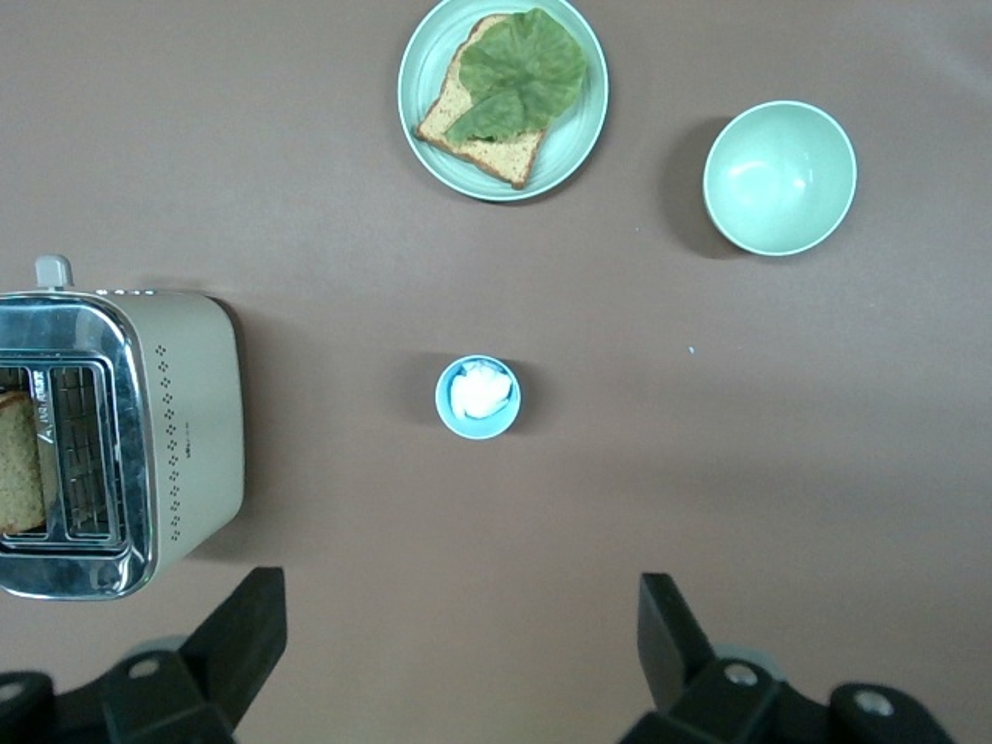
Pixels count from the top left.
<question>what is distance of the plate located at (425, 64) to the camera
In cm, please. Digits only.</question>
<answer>58.1</answer>
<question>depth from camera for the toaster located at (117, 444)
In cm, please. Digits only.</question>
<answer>46.9</answer>
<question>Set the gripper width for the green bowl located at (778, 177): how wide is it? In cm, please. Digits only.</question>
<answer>13.5</answer>
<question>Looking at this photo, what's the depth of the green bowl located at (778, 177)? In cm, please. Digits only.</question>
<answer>57.8</answer>
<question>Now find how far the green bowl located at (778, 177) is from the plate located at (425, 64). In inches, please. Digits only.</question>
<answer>14.2</answer>
